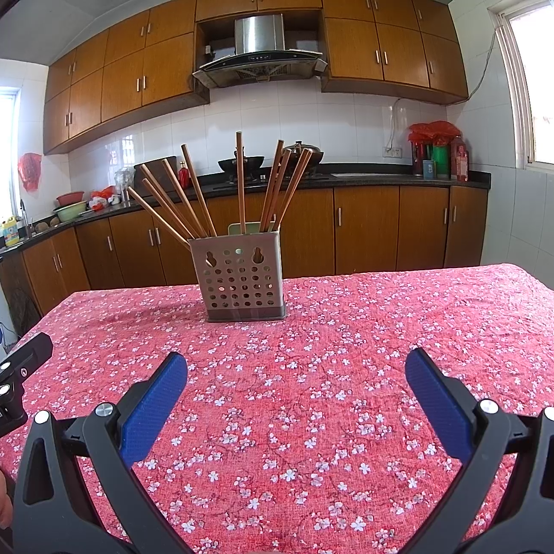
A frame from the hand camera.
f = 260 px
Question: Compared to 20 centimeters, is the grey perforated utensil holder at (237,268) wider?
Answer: no

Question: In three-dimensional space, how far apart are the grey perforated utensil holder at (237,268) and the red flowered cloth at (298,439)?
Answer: Around 24.2 centimeters, point to point.

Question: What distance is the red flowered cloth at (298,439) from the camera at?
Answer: About 20.9 centimeters.

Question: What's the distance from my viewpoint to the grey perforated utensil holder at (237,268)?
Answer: Maybe 36.7 centimeters.

